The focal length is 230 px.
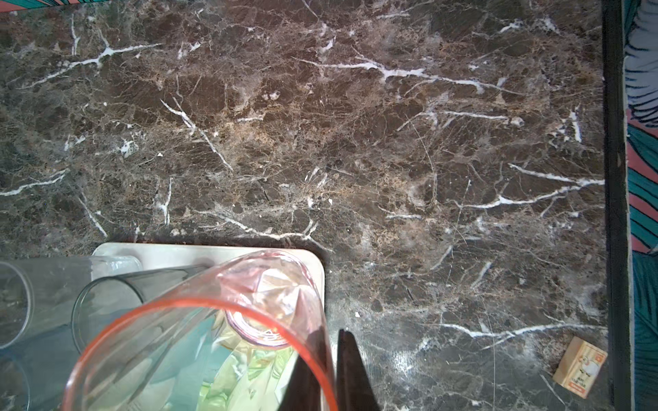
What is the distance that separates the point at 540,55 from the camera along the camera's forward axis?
1.032 feet

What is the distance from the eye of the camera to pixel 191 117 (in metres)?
0.374

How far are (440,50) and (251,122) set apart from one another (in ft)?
0.967

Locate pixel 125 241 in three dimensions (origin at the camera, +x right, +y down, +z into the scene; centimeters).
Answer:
(-33.1, 4.3, 38.1)

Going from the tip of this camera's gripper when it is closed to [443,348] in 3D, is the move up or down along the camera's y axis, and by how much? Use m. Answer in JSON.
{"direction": "down", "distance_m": 0.123}

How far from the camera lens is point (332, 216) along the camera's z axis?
341mm

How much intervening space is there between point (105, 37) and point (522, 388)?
32.11 inches

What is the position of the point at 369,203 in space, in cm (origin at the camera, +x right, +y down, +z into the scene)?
(6.3, -1.2, 33.5)

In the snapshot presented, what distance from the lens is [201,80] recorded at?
14.73 inches

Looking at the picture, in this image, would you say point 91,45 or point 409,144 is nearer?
point 409,144

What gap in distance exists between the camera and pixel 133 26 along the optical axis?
392mm

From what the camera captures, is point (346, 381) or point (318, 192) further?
point (318, 192)

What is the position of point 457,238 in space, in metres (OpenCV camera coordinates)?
(0.181, 0.033, 0.320)

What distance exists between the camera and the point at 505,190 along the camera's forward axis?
0.314 meters

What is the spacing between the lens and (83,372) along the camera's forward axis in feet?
0.238

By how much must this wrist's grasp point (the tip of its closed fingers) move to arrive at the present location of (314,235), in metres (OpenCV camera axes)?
(-0.016, -0.019, 0.249)

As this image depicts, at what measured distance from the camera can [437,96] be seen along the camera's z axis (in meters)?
0.329

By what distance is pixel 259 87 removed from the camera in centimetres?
36.2

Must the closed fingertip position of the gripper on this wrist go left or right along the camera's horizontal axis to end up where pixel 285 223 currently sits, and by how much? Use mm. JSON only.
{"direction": "left", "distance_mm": 59}

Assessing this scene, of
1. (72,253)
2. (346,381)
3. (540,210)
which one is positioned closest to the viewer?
(346,381)

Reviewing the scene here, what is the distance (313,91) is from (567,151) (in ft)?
1.166

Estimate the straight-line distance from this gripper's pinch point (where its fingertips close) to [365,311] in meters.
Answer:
0.257

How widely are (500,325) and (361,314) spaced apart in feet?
0.609

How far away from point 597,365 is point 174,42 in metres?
0.735

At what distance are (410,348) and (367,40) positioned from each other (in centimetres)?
42.2

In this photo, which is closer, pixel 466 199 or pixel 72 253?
pixel 466 199

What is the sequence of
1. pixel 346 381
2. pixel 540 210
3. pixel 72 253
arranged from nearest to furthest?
pixel 346 381 < pixel 540 210 < pixel 72 253
